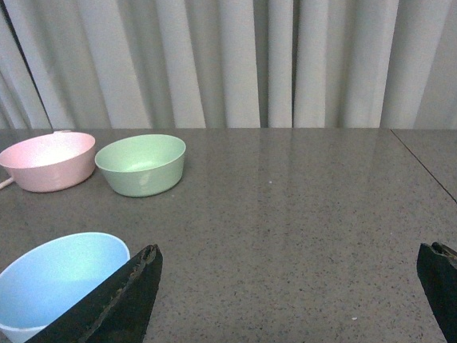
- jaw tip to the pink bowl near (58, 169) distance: 0.407 m
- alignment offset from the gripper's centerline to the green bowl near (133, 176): left: 0.157 m, down: 0.119 m
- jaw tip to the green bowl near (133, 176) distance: 0.324 m
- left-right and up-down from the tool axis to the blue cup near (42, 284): left: 0.156 m, down: 0.103 m
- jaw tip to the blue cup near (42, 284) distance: 0.202 m
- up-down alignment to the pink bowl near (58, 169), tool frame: down: 0.124 m
